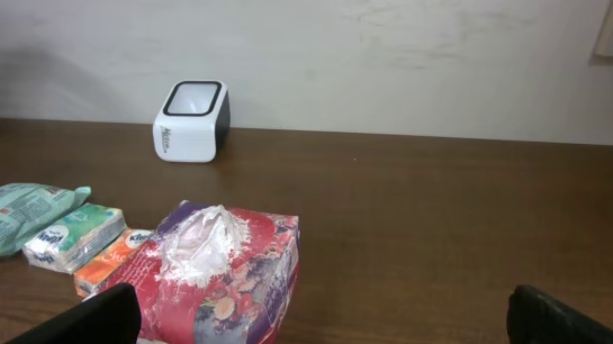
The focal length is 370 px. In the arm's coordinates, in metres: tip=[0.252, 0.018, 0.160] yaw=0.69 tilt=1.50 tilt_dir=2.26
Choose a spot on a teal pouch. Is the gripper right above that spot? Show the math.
Teal pouch: pixel (8, 215)
Spot straight below the gripper: below the image
Gap right in the image ≈ -0.299 m
Gap up in the image ≈ 0.213 m
Image right, in the arm's axes = (cos(yaw), sin(yaw)) = (cos(0.69), sin(0.69)) = (0.771, 0.637)
Image up, in the arm's axes = (-sin(yaw), cos(yaw)) = (-0.637, 0.771)
Move = gap right * image right + gap up * image up = -0.299 * (0.771, 0.637) + 0.213 * (-0.637, 0.771) = (-0.366, -0.026) m
Goal = tip + move = (0.252, 0.018) + (-0.366, -0.026) = (-0.114, -0.008) m
Length of the move = sqrt((-0.366)^2 + (-0.026)^2) = 0.367 m
Lined up (within 0.02 m)? 0.367 >= 0.02, so no
